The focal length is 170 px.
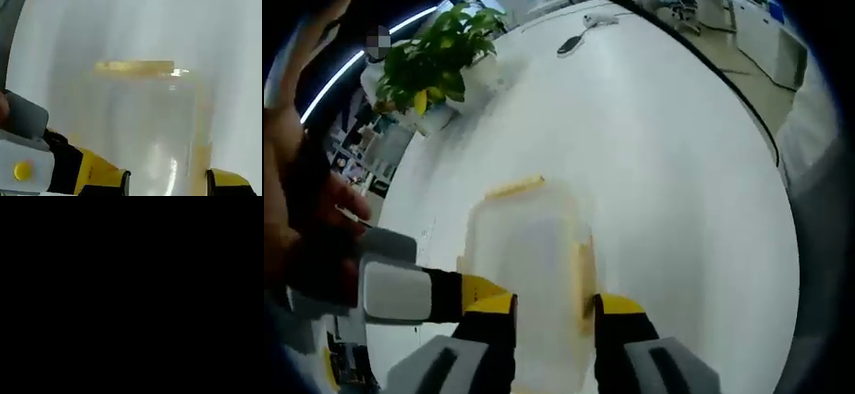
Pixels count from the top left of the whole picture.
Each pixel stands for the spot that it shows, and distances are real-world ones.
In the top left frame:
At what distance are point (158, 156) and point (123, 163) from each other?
1.87 inches

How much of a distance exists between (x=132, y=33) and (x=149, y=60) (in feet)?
0.138

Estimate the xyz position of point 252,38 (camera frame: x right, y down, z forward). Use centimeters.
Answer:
(14.5, -7.6, 15.8)

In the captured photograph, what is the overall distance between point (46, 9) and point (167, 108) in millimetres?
264

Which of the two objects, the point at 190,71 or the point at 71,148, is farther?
the point at 190,71

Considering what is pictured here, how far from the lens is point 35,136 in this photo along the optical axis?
0.081m

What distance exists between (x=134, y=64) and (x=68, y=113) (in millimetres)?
116

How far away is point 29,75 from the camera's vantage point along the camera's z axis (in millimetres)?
250

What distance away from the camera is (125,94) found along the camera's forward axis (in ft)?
0.665

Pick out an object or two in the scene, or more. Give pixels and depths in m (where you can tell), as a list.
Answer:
- white round table (260, 24): 0.152 m
- clear container (143, 147)

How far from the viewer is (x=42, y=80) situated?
0.240m

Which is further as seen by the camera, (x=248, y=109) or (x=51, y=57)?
(x=51, y=57)

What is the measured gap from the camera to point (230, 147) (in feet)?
0.558

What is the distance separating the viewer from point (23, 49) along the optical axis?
25.5 cm

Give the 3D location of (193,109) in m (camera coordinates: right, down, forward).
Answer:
(0.071, 0.013, 0.182)

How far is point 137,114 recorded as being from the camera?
0.655ft

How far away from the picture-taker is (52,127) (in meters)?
0.237
